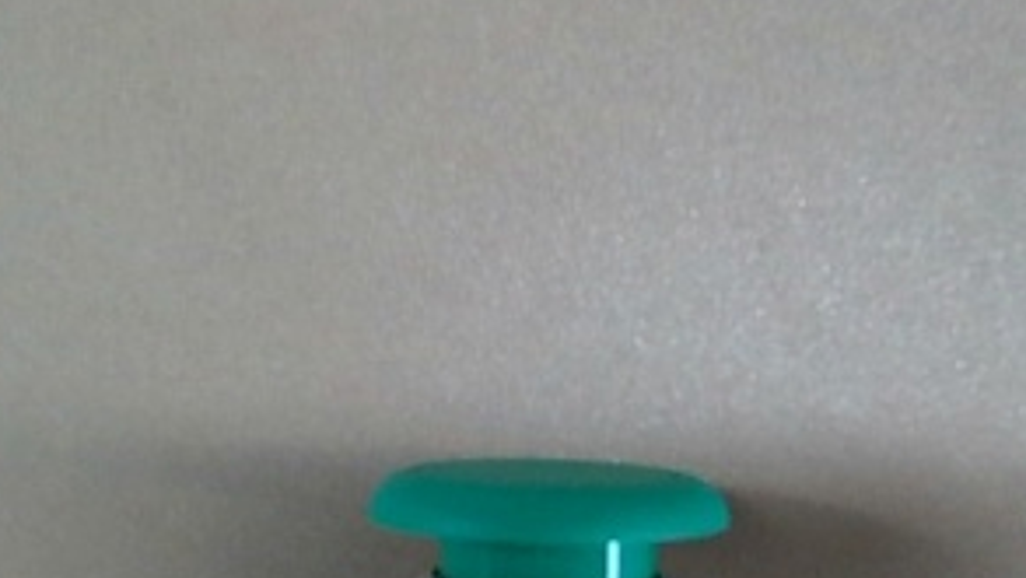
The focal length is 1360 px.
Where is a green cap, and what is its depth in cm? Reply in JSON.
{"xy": [537, 530], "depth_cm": 14.4}
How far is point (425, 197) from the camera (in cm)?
17.0
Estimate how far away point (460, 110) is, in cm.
17.0
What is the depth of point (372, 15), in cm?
17.1
